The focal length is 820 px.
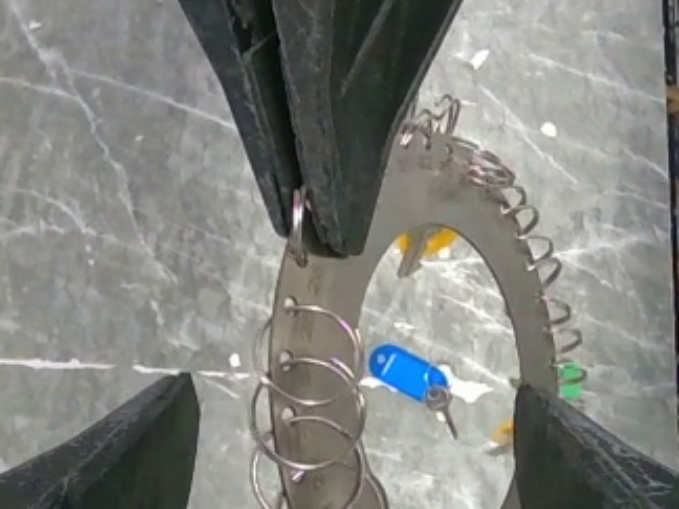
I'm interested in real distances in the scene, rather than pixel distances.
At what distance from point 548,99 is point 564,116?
0.016 m

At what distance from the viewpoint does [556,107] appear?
0.529m

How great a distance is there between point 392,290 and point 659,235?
0.162 metres

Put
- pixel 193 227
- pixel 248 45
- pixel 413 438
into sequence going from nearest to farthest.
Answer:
pixel 248 45 < pixel 413 438 < pixel 193 227

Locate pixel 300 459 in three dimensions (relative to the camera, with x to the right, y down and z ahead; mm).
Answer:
(-8, 42, 168)

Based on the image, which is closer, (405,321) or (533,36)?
(405,321)

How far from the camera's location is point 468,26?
1.855ft

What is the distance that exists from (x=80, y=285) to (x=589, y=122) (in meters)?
0.341

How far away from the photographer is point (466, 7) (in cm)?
57.2

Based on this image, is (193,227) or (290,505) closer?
(290,505)

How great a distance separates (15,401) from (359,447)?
15.40 inches

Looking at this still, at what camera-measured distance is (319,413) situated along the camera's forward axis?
17.2 cm

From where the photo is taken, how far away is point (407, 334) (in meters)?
0.483

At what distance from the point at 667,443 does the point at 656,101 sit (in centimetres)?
21.8

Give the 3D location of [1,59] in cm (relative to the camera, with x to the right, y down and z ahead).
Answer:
(-24.9, -14.3, 61.8)

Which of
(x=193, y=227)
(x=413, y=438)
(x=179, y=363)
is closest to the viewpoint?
(x=413, y=438)

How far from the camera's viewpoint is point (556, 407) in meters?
0.129

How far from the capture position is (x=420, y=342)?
0.479 meters

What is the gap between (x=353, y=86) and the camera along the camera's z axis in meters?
0.168

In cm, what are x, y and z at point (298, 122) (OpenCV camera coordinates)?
(-0.8, -2.6, 16.3)

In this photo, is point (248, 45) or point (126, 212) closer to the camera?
point (248, 45)

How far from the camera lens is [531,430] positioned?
5.38 inches

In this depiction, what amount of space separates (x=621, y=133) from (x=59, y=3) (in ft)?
1.378
